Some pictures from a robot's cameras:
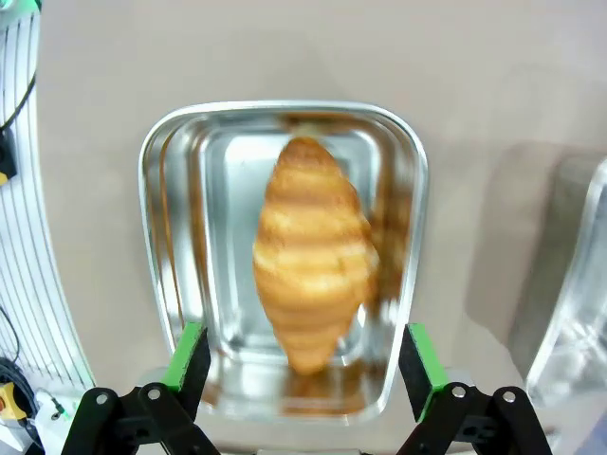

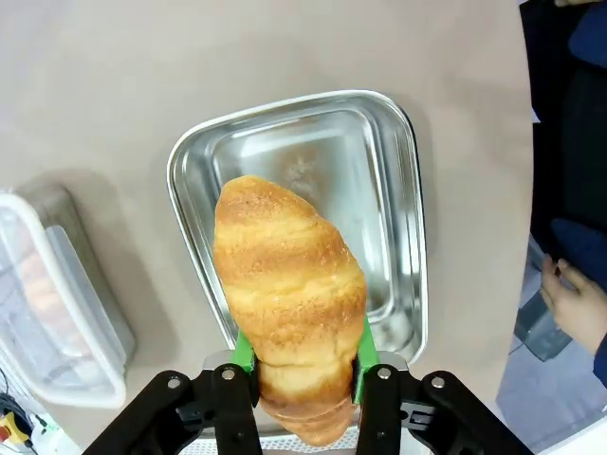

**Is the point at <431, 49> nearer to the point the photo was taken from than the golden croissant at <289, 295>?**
No

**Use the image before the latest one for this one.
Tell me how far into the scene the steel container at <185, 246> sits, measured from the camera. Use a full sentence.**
The scene depth at the steel container at <185, 246> is 18.5 cm.

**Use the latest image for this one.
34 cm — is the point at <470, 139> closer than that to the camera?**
Yes

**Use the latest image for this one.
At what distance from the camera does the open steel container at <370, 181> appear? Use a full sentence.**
The open steel container at <370, 181> sits 21.9 cm from the camera.

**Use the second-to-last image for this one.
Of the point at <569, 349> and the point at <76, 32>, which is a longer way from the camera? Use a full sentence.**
Of the pair the point at <569, 349> and the point at <76, 32>, the one farther out is the point at <569, 349>.

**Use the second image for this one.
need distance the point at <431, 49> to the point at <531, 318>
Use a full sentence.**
From the point at <431, 49> to the point at <531, 318> it is 103.8 cm.

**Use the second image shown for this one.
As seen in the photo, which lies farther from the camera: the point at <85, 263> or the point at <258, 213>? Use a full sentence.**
For the point at <85, 263> versus the point at <258, 213>, the deeper object is the point at <85, 263>.

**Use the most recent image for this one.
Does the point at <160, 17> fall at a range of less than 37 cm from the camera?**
Yes

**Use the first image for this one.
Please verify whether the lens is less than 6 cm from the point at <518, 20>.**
No

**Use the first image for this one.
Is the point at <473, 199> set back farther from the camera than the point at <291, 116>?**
Yes

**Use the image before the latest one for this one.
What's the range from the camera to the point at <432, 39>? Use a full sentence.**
The point at <432, 39> appears at a camera distance of 16.3 cm.

